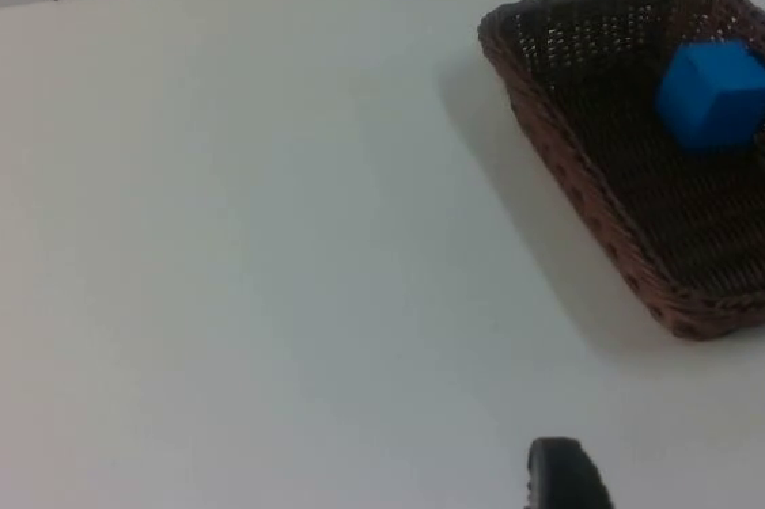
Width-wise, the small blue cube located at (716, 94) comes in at 70 millimetres.
